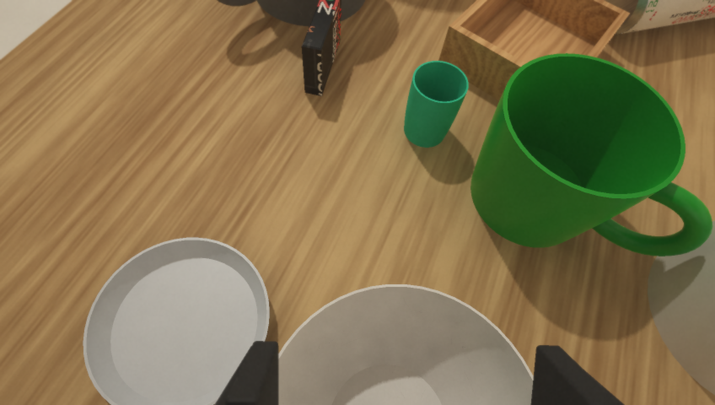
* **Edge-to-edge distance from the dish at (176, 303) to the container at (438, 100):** 4.7 inches
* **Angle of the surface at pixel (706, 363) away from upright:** 0°
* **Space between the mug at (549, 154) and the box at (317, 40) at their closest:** 4.0 inches
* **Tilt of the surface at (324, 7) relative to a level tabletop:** 0°
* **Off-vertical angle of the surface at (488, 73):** 0°
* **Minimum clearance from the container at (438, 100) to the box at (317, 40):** 2.1 inches
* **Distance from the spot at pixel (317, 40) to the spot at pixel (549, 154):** 6.1 inches
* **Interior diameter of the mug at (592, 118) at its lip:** 3.0 inches
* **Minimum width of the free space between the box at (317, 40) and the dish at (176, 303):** 4.5 inches
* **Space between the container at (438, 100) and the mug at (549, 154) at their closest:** 0.8 inches
